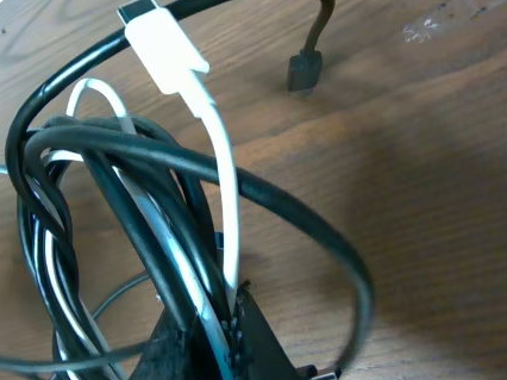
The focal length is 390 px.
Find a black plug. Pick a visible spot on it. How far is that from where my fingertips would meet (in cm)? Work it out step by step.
Where the fingertips would meet: pixel (199, 330), depth ≈ 9.5 cm
Black plug: pixel (305, 64), depth ≈ 22.0 cm
Ahead = object depth - fingertip depth = 22.0 - 9.5 = 12.5 cm
Right of the fingertips ≈ 6.0 cm
Down from the fingertips ≈ -10.6 cm
Straight-line distance = √(ahead² + right² + down²) = √(12.5² + 6.0² + (-10.6)²) = 17.5 cm
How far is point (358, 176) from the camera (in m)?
0.188
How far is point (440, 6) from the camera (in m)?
0.193
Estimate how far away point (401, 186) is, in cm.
17.7
